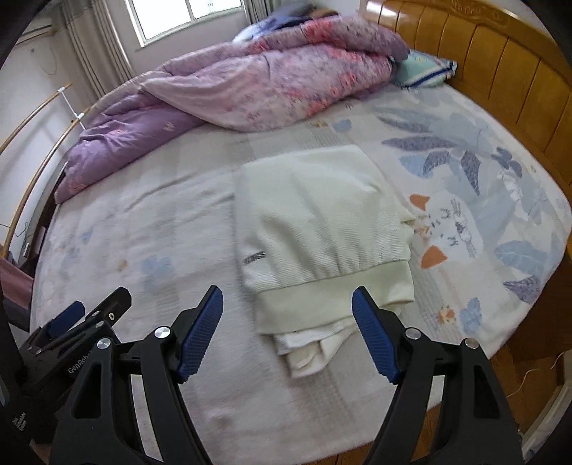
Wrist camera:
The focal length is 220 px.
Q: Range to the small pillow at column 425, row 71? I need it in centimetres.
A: about 61.5 cm
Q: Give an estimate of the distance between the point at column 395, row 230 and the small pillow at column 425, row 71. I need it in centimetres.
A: about 89.2 cm
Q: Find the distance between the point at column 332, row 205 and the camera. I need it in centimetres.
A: about 30.9 cm
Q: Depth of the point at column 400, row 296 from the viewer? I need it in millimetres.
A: about 263 mm
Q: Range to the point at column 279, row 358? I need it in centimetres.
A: about 27.5 cm
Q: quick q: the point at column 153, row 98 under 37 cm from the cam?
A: no
